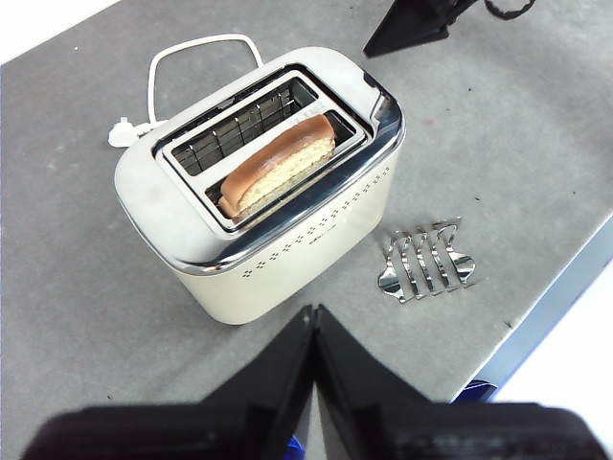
- Next: pixel (x=337, y=223) or pixel (x=423, y=215), which is closer to the camera?
1) pixel (x=337, y=223)
2) pixel (x=423, y=215)
- 1
- What distance is there between pixel (x=337, y=223) and pixel (x=351, y=174)?
1) 61 millimeters
2) 116 millimeters
- 1
- Is pixel (x=540, y=59) in excess of 500 millimeters from the lens?
1) No
2) Yes
- 2
- Hey, which is nearer the camera, pixel (x=45, y=385) or pixel (x=351, y=174)?
1) pixel (x=45, y=385)
2) pixel (x=351, y=174)
- 2
- Next, the distance between pixel (x=6, y=196) and pixel (x=423, y=215).
1) 541 millimeters
2) 814 millimeters
- 1
- I'd like the distance from the camera to pixel (x=263, y=153).
1) 338 millimeters
2) 3243 millimeters
3) 1526 millimeters
4) 718 millimeters
- 1
- what depth is pixel (x=6, y=196) at
1) 236 millimeters
2) 367 millimeters
3) 569 millimeters
4) 884 millimeters
- 3
- If you measured straight from pixel (x=45, y=385) to pixel (x=263, y=153) with a ruler, what would you get?
1) 776 millimeters
2) 1691 millimeters
3) 356 millimeters
4) 164 millimeters
- 3
